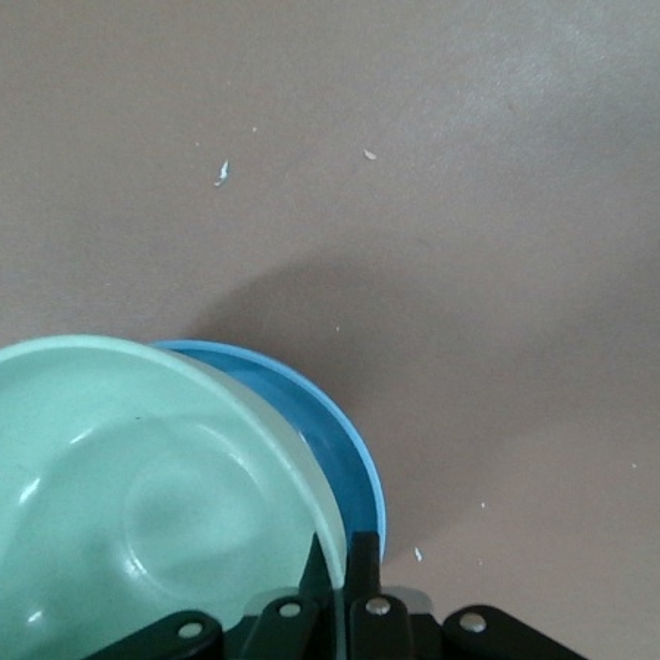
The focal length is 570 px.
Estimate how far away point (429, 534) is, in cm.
25.1
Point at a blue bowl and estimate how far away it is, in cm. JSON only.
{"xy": [338, 449], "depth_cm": 22.9}
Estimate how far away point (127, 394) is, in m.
0.180
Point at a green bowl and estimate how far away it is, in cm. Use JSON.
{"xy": [102, 500], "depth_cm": 19.7}
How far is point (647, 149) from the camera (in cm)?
22.4
